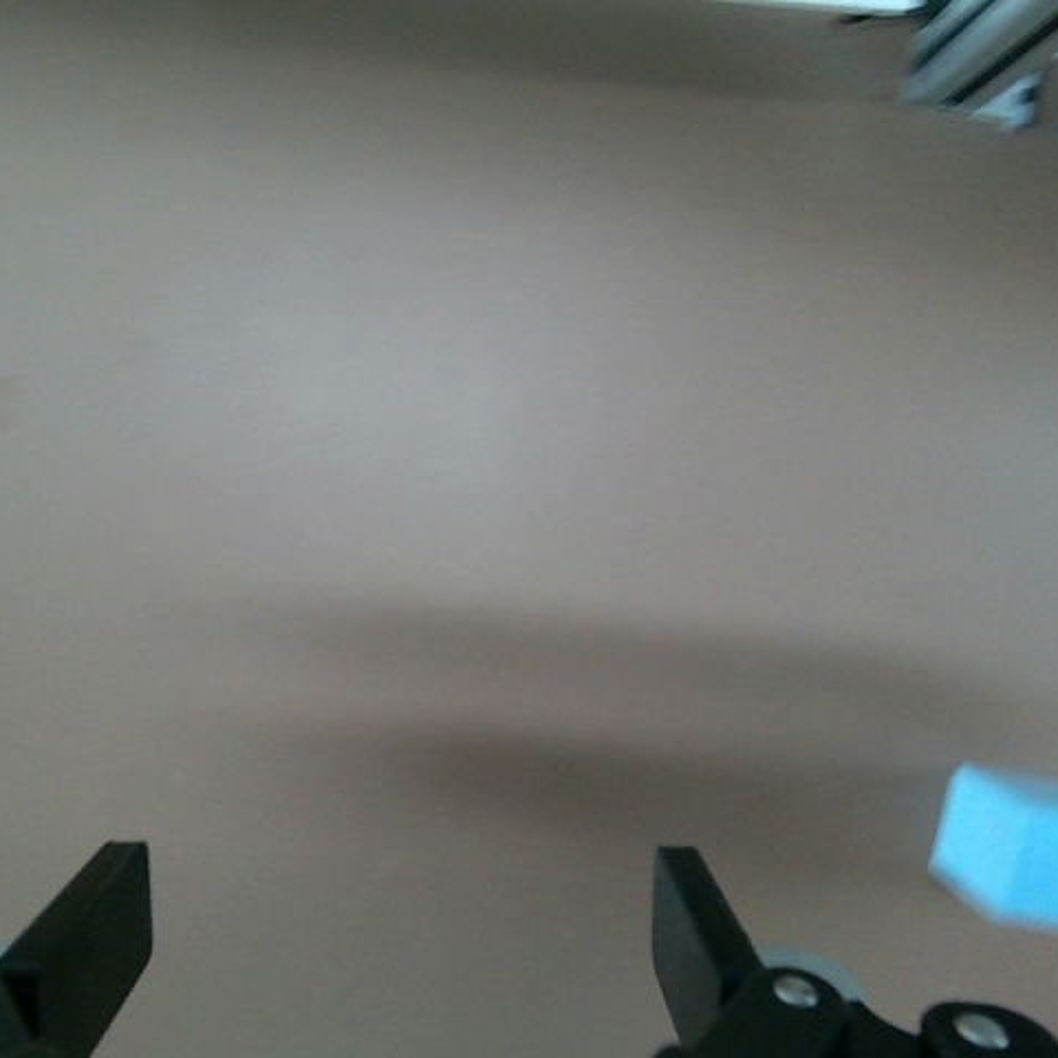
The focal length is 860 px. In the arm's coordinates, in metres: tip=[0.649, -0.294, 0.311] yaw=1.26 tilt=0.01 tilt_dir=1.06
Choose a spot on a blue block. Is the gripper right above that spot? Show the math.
Blue block: at (1028, 849)
Spot straight below the gripper: (437, 593)
Offset right in the picture ~ 0.317 m
Offset up in the picture ~ -0.139 m
Picture right, in the arm's axes = (cos(yaw), sin(yaw)) = (cos(1.26), sin(1.26)) = (0.306, 0.952)
Picture up, in the arm's axes = (-sin(yaw), cos(yaw)) = (-0.952, 0.306)
Move = offset right * picture right + offset up * picture up = 0.317 * (0.306, 0.952) + (-0.139) * (-0.952, 0.306) = (0.229, 0.259) m
Target = tip + move = (0.649, -0.294) + (0.229, 0.259) = (0.878, -0.035) m
Length of the move = sqrt(0.229**2 + 0.259**2) = 0.346 m
Lined up (within 0.02 m)? 0.346 >= 0.02, so no
